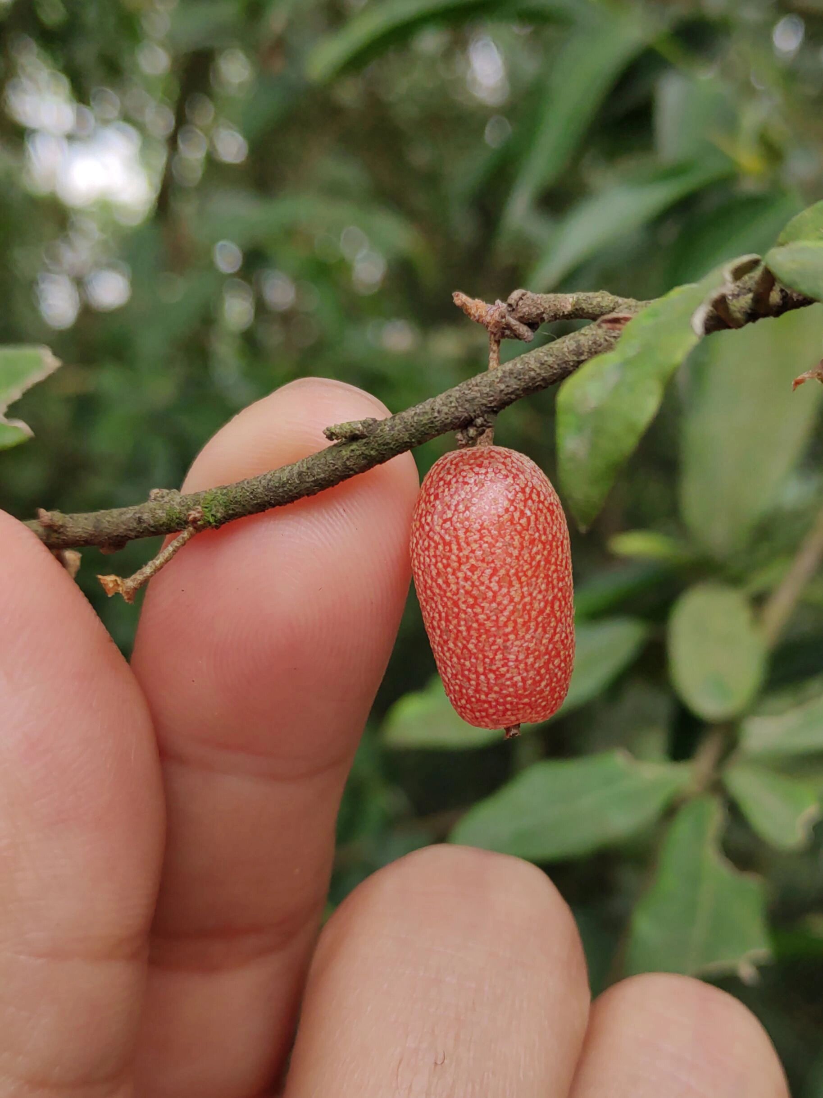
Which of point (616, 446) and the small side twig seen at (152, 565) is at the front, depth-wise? point (616, 446)
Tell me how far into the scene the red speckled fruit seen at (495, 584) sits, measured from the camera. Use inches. about 3.6 inches
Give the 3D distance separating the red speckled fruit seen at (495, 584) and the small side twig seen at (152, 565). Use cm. about 2.9 centimetres
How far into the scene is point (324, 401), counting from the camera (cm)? about 11.0 centimetres
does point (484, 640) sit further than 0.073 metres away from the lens yes
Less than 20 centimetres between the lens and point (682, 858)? yes
